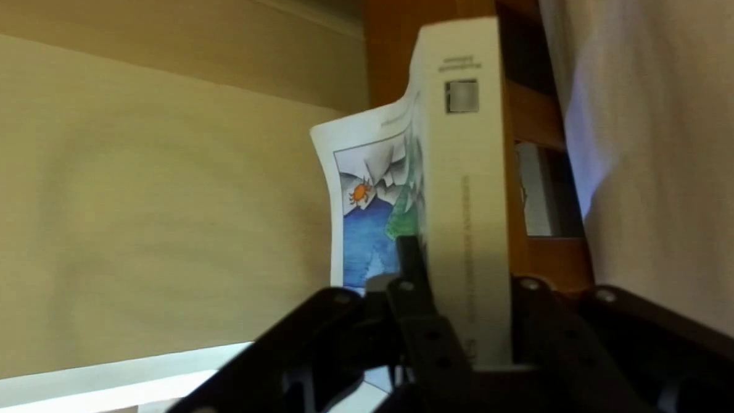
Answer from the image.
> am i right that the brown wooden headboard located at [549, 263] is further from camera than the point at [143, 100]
yes
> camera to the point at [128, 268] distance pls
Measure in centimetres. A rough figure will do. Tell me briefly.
Looks like 20 centimeters.
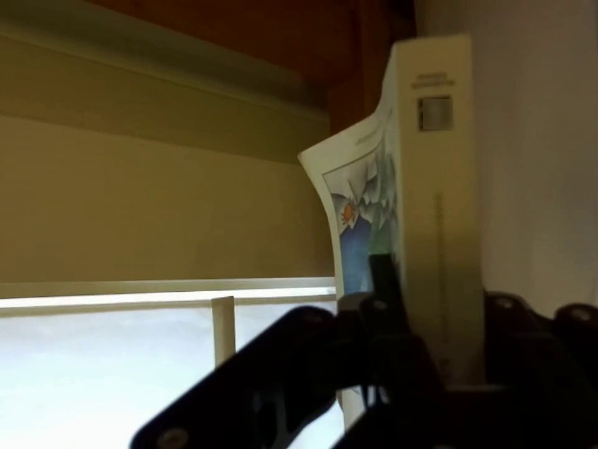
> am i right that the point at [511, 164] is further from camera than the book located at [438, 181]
yes
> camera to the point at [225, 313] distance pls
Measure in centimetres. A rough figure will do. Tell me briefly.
Looks like 50 centimeters.
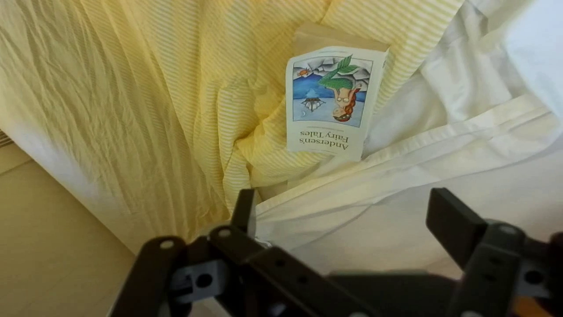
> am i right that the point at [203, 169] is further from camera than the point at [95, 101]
no
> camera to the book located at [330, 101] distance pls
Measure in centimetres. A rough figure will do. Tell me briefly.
Looks like 47 centimeters.
